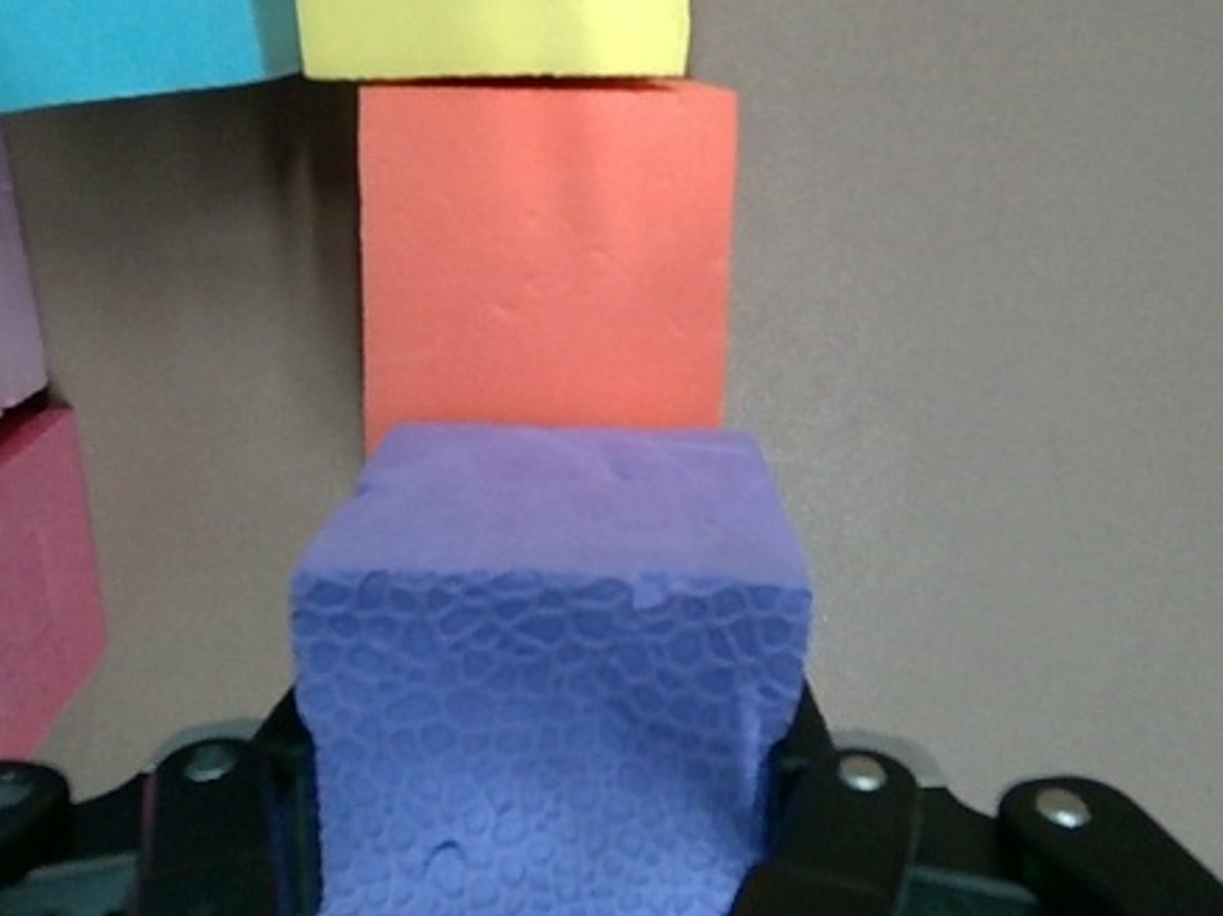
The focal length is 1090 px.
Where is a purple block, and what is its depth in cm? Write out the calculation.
Location: (551, 621)
Edges: (300, 691), (799, 691)
Span in pixels = 799 - 300 = 499 px
Actual span ≈ 5.7 cm
Depth = focal length × actual span / span in pixels = 1090 × 5.7 / 499 = 12.5 cm
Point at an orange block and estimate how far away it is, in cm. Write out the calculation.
Location: (545, 224)
Edges: (363, 267), (726, 260)
Span in pixels = √((726 - 363)² + (267 - 260)²) = 363 px
Actual span ≈ 5.6 cm
Depth = focal length × actual span / span in pixels = 1090 × 5.6 / 363 = 16.8 cm
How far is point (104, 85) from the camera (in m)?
0.158
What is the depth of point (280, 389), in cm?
23.4
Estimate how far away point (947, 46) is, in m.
0.225
